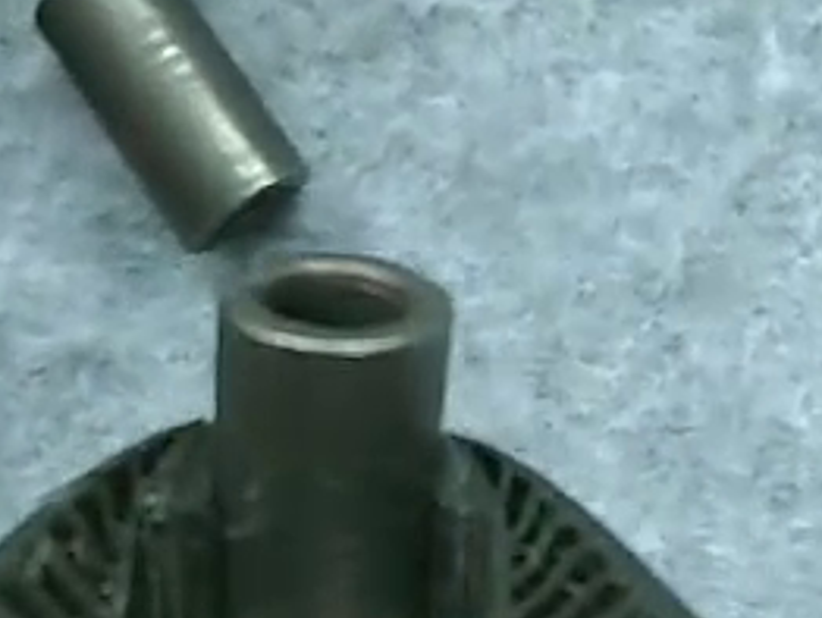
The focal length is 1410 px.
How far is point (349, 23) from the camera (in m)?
0.174
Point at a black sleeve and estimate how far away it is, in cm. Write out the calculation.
Location: (324, 450)
Edges: (218, 488), (437, 497)
Span in pixels = √((437 - 218)² + (497 - 488)²) = 219 px
True span ≈ 1.7 cm
Distance from the camera = focal length × true span / span in pixels = 1410 × 1.7 / 219 = 10.9 cm
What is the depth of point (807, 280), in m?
0.166
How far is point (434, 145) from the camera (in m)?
0.172
